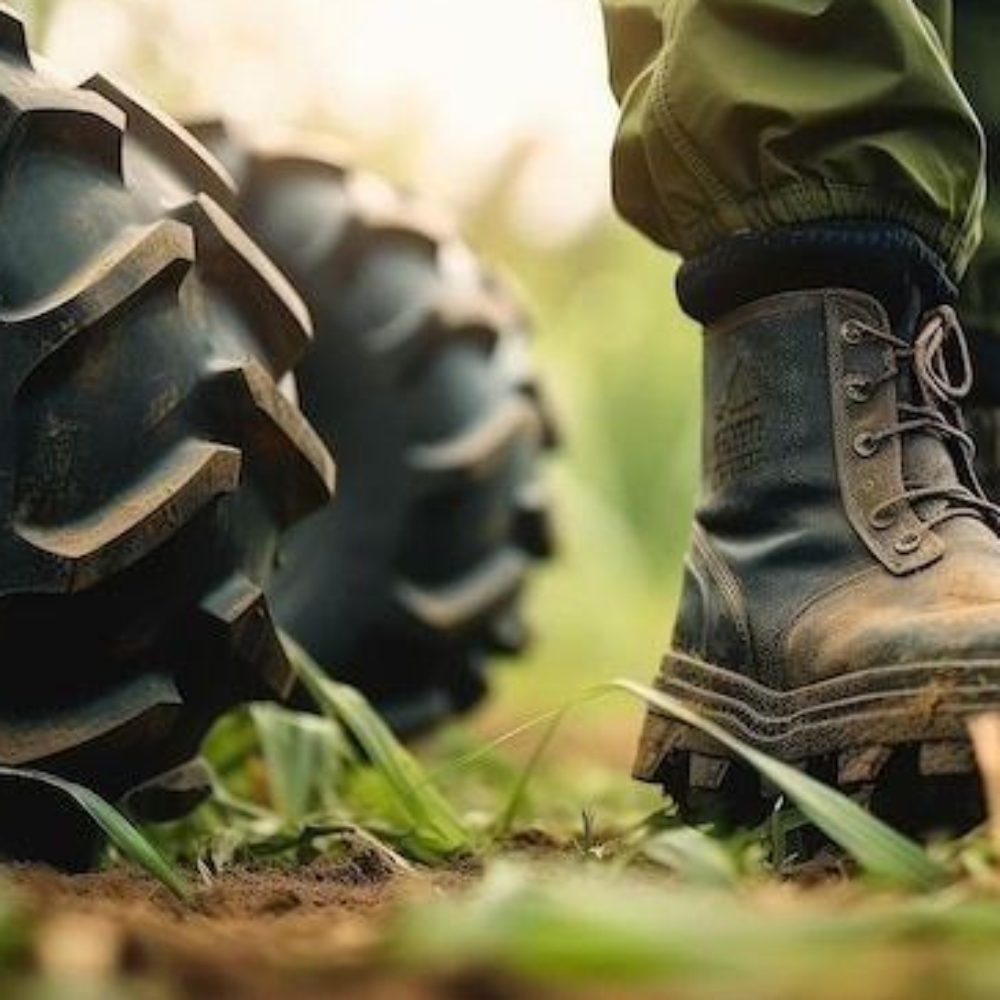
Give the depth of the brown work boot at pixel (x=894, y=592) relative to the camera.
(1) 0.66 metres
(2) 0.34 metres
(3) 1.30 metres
3
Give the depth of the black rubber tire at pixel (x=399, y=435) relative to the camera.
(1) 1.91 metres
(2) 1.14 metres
1
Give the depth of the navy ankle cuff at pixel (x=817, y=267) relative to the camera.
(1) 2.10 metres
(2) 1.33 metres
2
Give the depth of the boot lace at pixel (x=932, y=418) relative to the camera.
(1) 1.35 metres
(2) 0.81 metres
1
